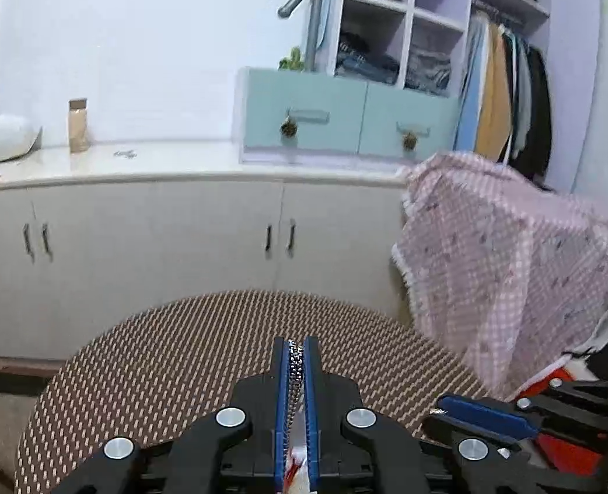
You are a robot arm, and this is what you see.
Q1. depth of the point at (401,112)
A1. about 1.10 meters

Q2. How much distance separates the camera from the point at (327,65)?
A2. about 1.00 meters

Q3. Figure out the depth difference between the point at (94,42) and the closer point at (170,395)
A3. about 0.68 meters

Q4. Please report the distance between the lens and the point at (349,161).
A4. about 1.14 meters

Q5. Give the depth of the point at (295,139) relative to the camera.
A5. about 1.06 meters

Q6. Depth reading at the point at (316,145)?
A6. about 1.09 meters

